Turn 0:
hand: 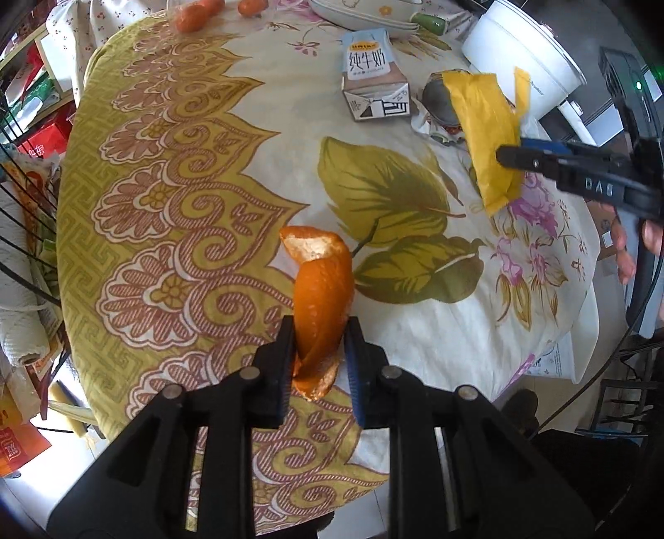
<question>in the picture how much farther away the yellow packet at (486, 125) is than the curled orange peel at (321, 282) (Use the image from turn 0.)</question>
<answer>around 44mm</answer>
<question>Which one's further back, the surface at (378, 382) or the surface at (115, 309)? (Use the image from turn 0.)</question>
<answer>the surface at (115, 309)</answer>
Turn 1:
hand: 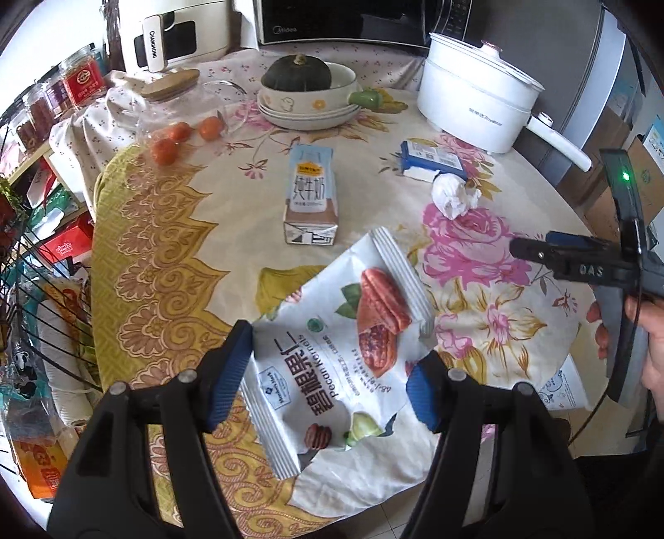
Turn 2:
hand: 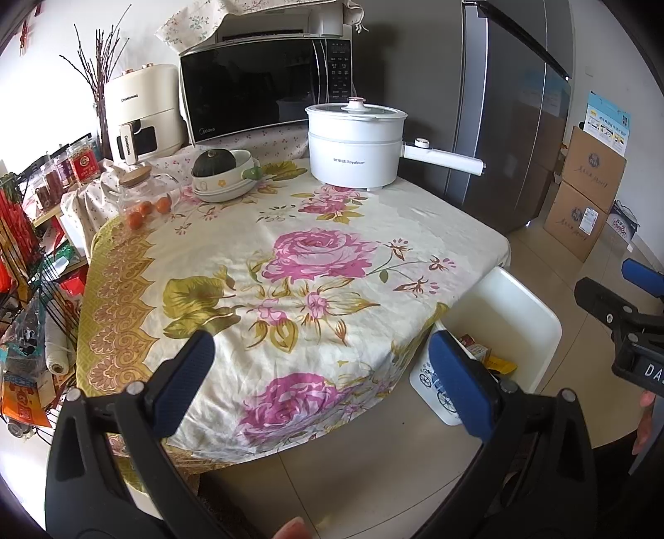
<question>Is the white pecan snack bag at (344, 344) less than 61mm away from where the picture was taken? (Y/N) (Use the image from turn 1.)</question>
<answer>N</answer>
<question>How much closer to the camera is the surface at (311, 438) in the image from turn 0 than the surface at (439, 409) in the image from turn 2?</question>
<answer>323mm</answer>
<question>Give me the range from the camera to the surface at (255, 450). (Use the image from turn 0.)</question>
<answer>around 102mm</answer>
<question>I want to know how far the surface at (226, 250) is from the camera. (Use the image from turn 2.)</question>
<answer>around 413mm</answer>
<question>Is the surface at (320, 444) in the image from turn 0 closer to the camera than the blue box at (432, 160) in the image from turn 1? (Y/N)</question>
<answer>Y</answer>
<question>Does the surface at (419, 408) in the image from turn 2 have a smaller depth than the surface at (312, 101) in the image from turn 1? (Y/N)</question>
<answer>N</answer>
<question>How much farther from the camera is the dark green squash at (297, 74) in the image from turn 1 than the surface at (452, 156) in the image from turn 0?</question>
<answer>85mm</answer>
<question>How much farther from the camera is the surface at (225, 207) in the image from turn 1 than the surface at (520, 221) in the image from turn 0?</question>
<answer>68mm</answer>
